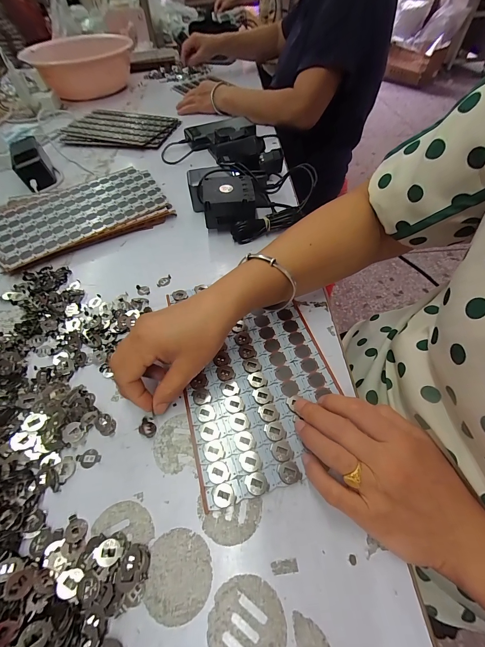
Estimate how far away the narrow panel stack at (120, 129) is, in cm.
70.4
